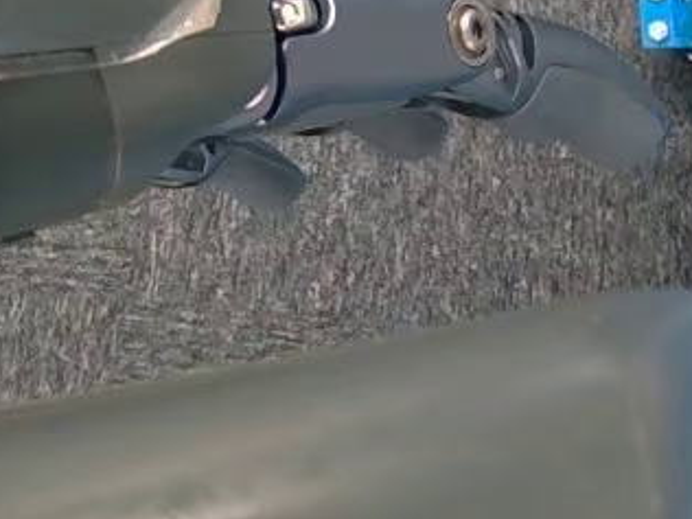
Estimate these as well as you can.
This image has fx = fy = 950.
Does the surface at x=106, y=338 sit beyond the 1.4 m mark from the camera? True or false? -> false
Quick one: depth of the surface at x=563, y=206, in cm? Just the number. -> 67.7
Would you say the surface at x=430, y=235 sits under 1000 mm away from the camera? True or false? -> true
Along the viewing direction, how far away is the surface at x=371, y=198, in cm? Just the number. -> 68.3
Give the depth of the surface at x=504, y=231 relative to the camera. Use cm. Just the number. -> 67.2
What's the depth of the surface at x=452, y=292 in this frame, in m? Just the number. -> 0.660
